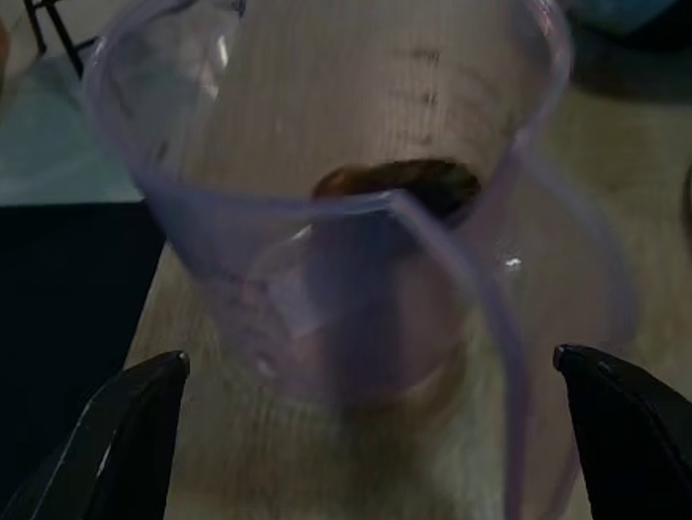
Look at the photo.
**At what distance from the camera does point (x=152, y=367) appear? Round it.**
10 centimeters

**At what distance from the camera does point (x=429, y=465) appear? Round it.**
19 centimeters

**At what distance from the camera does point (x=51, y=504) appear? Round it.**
7 centimeters

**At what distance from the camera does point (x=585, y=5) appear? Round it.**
30 centimeters

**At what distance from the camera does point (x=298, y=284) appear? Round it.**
16 centimeters

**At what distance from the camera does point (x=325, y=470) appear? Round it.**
19 centimeters

